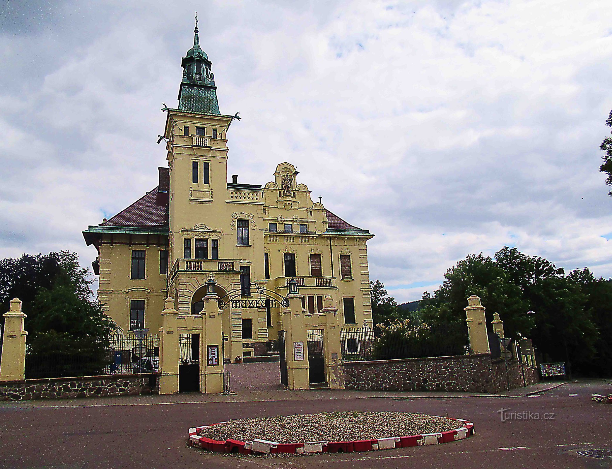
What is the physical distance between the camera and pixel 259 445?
7.77 meters

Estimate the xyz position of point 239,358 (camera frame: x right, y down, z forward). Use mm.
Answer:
(-4314, 8120, 31750)

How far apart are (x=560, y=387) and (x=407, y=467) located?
25.2 meters

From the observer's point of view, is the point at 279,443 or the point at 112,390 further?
the point at 112,390

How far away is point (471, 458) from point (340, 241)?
3661 centimetres

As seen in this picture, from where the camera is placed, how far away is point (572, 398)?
17703 millimetres

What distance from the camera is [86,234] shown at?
36844 millimetres

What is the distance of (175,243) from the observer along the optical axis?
119 ft

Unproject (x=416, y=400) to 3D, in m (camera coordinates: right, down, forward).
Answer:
(3.68, 5.53, 16.20)

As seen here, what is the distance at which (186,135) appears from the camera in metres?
38.2

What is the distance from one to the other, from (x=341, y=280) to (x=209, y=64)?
71.4 ft

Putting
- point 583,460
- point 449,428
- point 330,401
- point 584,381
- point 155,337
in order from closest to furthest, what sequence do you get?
1. point 583,460
2. point 449,428
3. point 330,401
4. point 155,337
5. point 584,381

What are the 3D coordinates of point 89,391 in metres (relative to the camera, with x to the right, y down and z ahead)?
(-7.91, 5.73, 17.78)

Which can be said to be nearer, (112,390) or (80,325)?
(112,390)

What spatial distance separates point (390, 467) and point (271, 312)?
107 feet

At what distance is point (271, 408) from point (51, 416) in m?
5.94

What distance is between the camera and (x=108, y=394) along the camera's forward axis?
17.8m

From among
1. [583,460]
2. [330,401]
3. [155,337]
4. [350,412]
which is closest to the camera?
[583,460]

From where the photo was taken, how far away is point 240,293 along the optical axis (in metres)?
36.3

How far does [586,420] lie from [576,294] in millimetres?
35612

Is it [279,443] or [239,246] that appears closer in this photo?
[279,443]

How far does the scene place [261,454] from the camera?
7719 millimetres

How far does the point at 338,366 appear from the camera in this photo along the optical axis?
20062mm
